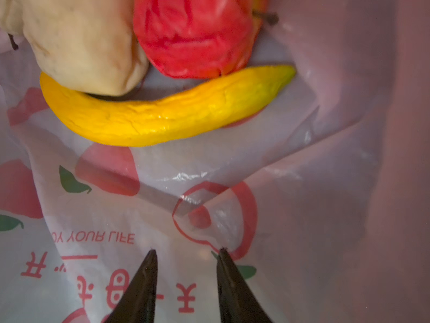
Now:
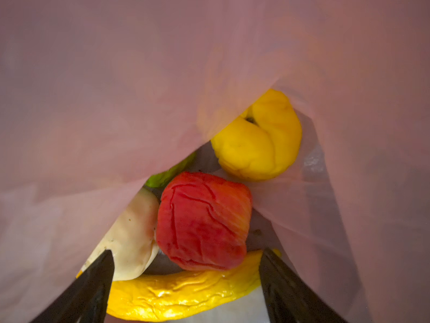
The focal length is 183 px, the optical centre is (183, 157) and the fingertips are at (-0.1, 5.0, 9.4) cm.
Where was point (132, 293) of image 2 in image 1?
[109, 111]
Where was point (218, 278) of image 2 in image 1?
[212, 91]
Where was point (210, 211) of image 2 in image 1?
out of view
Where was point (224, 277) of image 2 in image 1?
[219, 89]
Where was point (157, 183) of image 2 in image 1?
out of view
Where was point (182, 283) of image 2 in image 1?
[169, 99]
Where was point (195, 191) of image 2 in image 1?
out of view
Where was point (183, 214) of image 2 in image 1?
out of view
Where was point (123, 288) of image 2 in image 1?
[99, 106]
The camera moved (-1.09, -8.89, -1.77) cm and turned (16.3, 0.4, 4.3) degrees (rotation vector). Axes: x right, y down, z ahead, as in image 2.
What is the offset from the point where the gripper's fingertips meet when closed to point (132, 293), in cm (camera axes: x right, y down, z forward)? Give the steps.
In image 1: (109, 111)
Lens distortion: small, but non-square pixels can throw off triangulation
Depth ≈ 14.2 cm
Right of the camera ≈ -4.0 cm
Down from the camera ≈ 9.9 cm
Offset = (right, down, depth) − fingertips = (-4.0, 9.9, 14.2) − (-0.1, 5.0, 9.4) = (-3.9, 4.9, 4.8) cm
Is that point where the fingertips would close? no
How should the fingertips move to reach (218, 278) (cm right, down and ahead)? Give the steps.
In image 1: (212, 91)
Lens distortion: small, but non-square pixels can throw off triangulation
Depth ≈ 13.3 cm
Right of the camera ≈ 2.5 cm
Down from the camera ≈ 8.2 cm
Offset = (right, down, depth) − fingertips = (2.5, 8.2, 13.3) − (-0.1, 5.0, 9.4) = (2.6, 3.2, 3.9) cm
Is that point where the fingertips would close? no
